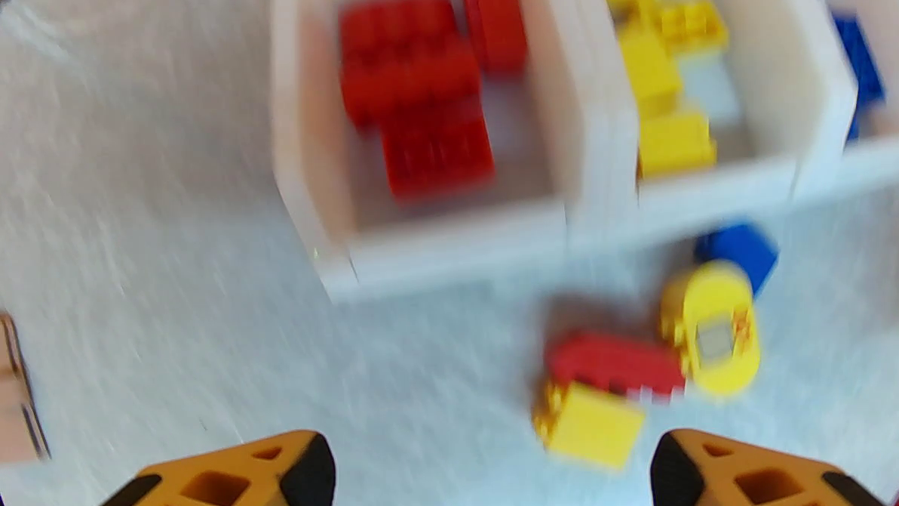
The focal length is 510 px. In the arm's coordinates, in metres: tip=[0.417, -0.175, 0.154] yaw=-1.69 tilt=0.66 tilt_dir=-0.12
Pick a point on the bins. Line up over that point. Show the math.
Bins: at (453, 247)
Where the gripper would land: (452, 354)
Gap right in the image: about 0.000 m
Gap up in the image: about 0.048 m
Image right, in the arm's axes = (cos(yaw), sin(yaw)) = (cos(-1.69), sin(-1.69)) = (-0.119, -0.993)
Image up, in the arm's axes = (-sin(yaw), cos(yaw)) = (0.993, -0.119)
Move = gap right * image right + gap up * image up = 0.000 * (-0.119, -0.993) + 0.048 * (0.993, -0.119) = (0.048, -0.006) m
Goal = tip + move = (0.417, -0.175) + (0.048, -0.006) = (0.465, -0.181) m
Distance to move = sqrt(0.048^2 + (-0.006)^2) = 0.048 m
Lined up before the move (within 0.02 m)? 0.048 >= 0.02, so no
